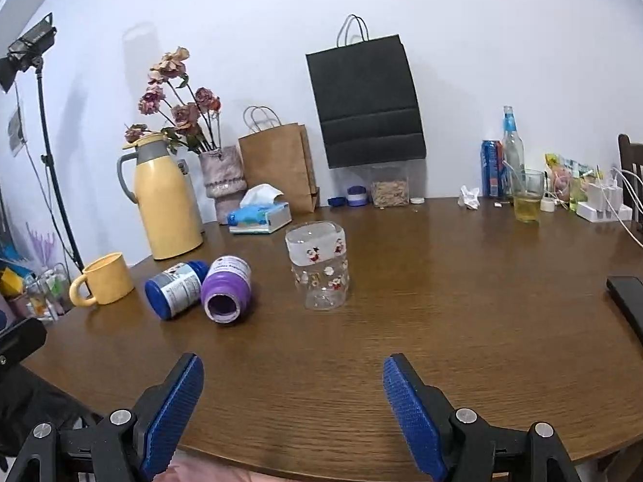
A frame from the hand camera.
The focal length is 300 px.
Moving leftward in the image from the cup, is the gripper heading away from or toward the purple jar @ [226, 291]?
Answer:
away from
Stitching this image onto the left end of a panorama, would the yellow thermos jug sit nearer the stitch line than the far edge?
Answer:
no
Which half of the photo would a careless crop have to discard to lose the yellow thermos jug, right or left?
Answer:
left
If a scanner read this picture from top to bottom, which of the cup or the yellow thermos jug would get scanned last?
Answer:
the cup
Reading the scene left to right like a line of text, which comes first, the purple jar or the cup?
Answer:
the cup
